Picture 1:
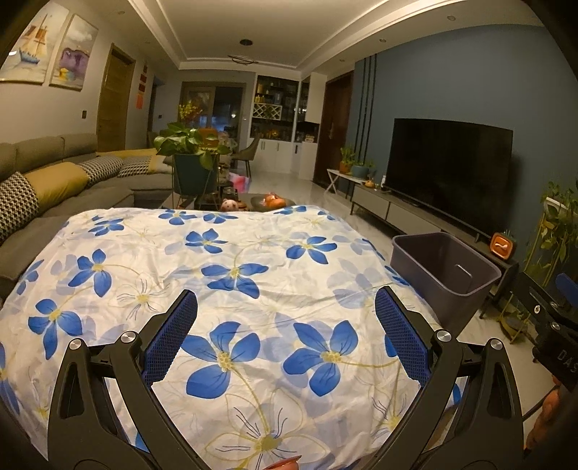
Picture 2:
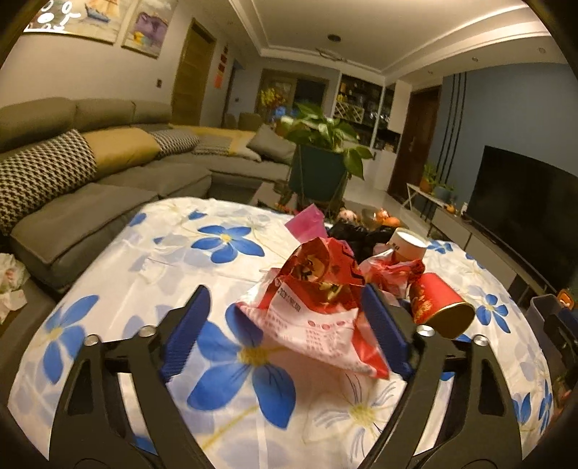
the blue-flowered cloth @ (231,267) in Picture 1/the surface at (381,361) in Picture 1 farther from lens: the blue-flowered cloth @ (231,267) in Picture 1
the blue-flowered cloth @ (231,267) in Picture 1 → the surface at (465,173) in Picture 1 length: 190.0 centimeters
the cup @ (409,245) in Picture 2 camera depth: 25.3 centimeters
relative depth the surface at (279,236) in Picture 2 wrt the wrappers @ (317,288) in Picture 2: 18.4 centimeters
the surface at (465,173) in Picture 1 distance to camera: 131.3 centimeters
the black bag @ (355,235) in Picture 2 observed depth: 29.5 centimeters
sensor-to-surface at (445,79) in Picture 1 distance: 138.8 centimeters
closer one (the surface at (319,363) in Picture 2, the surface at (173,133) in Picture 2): the surface at (319,363) in Picture 2
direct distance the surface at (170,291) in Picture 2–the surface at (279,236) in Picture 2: 19.2 centimeters
